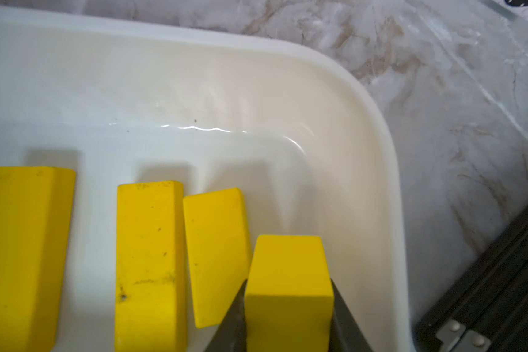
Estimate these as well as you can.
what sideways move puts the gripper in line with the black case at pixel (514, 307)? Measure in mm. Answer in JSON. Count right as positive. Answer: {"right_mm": 118}
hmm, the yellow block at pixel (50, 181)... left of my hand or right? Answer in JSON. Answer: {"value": "left"}
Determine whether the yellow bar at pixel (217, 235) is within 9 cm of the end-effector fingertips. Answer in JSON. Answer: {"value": true}
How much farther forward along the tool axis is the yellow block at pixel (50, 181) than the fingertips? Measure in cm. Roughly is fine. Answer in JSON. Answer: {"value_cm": 3}
